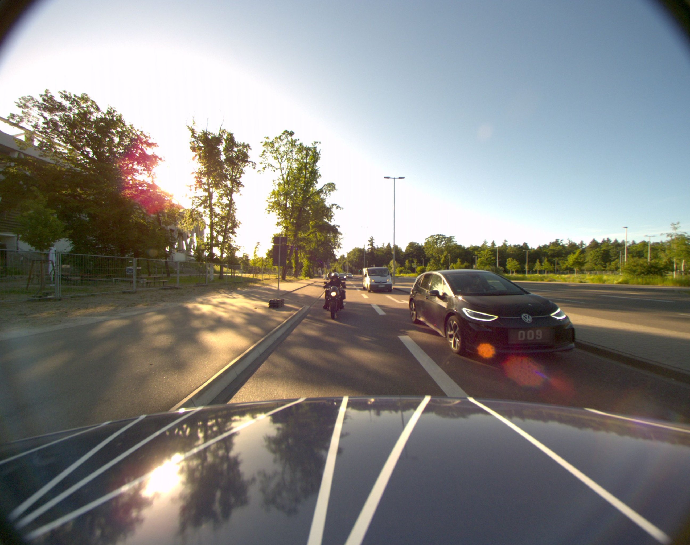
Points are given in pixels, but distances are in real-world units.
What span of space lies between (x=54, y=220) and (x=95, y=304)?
7131 millimetres

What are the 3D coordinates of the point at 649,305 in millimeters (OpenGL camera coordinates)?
(12794, -1269, -10224)

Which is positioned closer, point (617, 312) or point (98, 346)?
point (98, 346)

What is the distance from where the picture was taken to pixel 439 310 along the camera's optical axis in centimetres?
503

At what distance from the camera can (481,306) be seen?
4322 mm

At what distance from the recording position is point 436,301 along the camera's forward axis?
5.26 meters

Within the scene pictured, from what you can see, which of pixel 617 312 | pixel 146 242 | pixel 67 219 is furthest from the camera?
pixel 146 242

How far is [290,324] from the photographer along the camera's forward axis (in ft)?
25.2

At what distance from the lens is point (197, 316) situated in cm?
834

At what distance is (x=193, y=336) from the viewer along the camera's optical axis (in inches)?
230

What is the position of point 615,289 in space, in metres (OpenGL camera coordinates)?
(19.69, -1.06, -17.70)

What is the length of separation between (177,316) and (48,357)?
13.4 ft

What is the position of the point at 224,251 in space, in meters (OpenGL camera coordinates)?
(-15.75, 3.09, -31.30)

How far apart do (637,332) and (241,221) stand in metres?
34.6

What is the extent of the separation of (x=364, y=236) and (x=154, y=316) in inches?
2016

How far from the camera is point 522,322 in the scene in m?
3.96

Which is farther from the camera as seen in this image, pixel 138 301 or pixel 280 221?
pixel 280 221

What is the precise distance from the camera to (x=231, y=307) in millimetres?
10553

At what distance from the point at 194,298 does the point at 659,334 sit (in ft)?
57.0

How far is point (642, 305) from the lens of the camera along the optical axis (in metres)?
10.1

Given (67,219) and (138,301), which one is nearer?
(138,301)

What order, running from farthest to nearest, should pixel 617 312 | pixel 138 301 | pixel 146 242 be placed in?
pixel 146 242, pixel 138 301, pixel 617 312

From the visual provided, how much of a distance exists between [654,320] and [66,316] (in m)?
18.4
